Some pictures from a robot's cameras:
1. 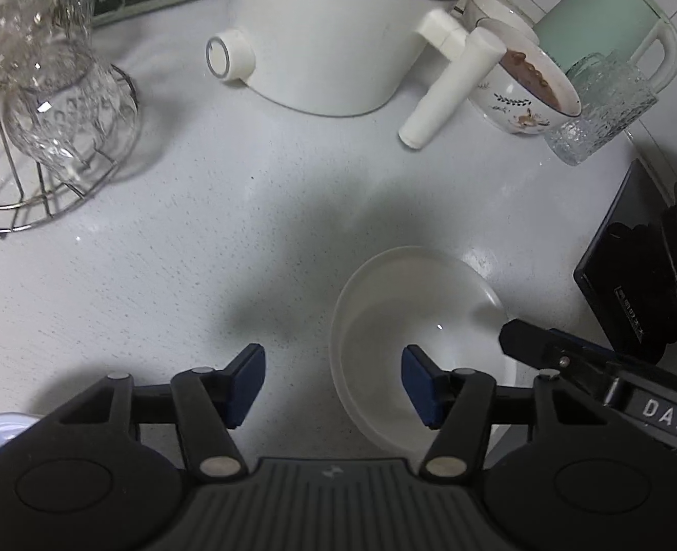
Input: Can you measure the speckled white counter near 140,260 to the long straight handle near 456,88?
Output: about 23 centimetres
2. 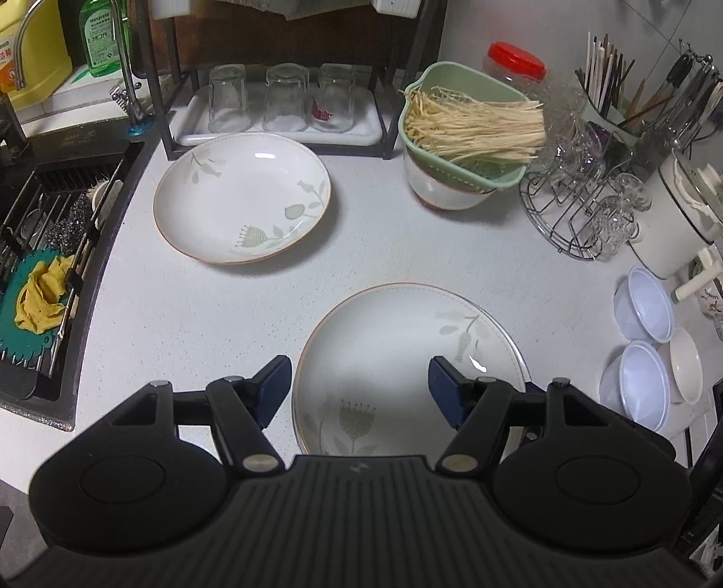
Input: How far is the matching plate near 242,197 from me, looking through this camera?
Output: about 34 centimetres
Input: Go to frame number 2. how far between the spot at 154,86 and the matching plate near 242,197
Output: about 17 centimetres
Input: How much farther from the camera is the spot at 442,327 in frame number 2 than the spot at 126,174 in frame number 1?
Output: 7 centimetres
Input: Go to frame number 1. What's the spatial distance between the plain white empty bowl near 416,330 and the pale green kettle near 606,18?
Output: about 49 centimetres
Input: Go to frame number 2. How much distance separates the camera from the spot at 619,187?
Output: about 32 centimetres
